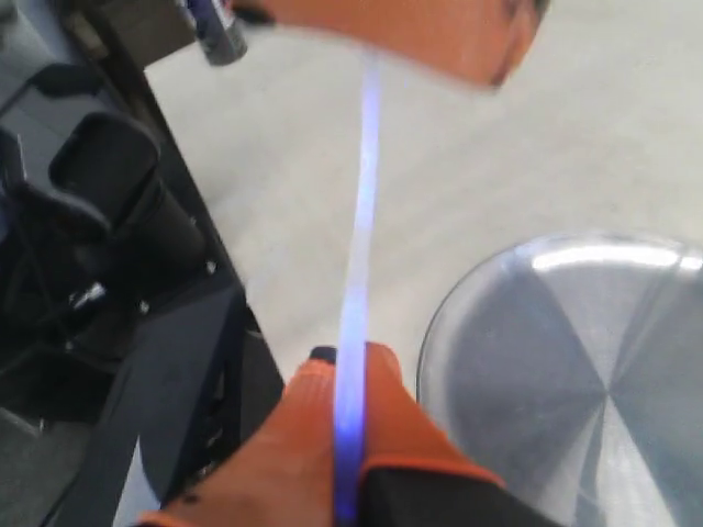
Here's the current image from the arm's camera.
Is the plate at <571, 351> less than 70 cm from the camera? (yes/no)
Yes
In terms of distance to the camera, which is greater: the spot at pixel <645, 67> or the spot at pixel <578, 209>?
spot at pixel <645, 67>
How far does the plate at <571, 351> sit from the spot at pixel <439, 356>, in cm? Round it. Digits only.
10
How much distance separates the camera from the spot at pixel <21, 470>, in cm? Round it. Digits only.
141
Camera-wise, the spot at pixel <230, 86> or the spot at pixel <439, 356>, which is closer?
spot at pixel <439, 356>
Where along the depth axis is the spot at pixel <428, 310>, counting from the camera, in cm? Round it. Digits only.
46
